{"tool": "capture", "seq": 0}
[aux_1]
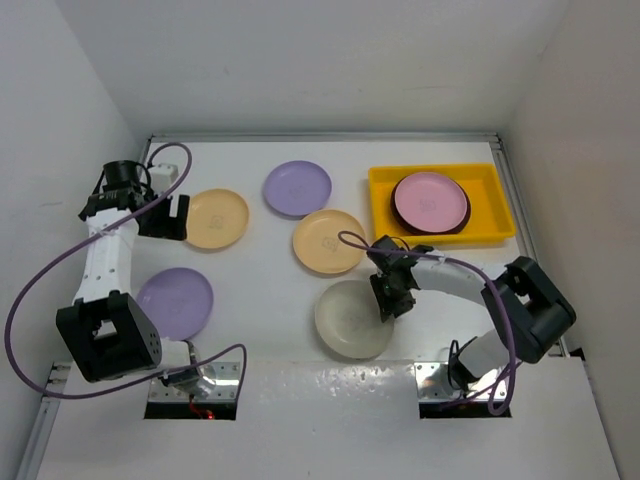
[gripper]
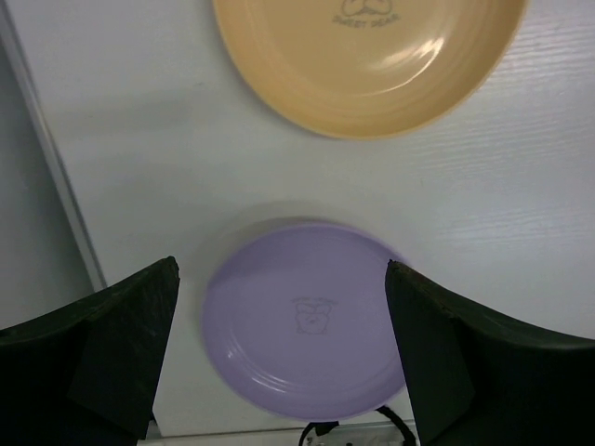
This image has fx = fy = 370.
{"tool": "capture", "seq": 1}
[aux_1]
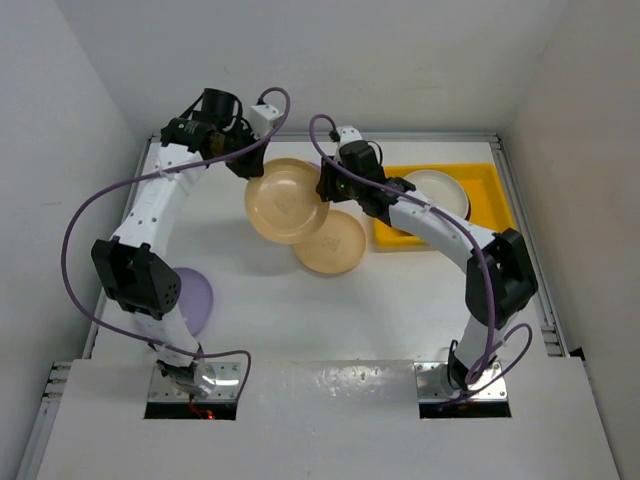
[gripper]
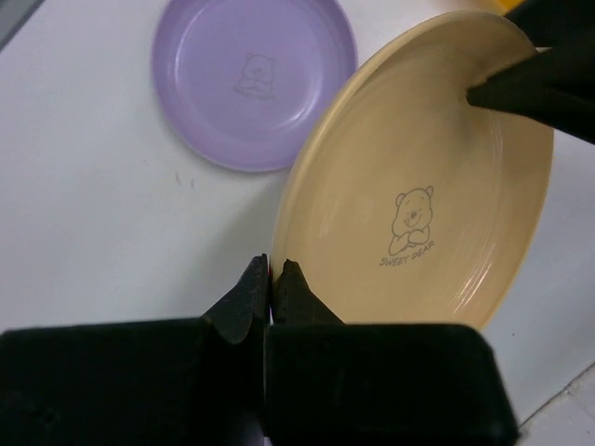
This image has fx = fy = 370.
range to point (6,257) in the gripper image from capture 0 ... 0.329 m
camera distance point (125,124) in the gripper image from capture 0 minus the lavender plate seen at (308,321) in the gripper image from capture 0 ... -0.049 m
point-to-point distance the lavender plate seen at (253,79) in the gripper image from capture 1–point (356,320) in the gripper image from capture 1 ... 0.274 m
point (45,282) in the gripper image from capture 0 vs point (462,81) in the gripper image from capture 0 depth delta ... 0.088 m
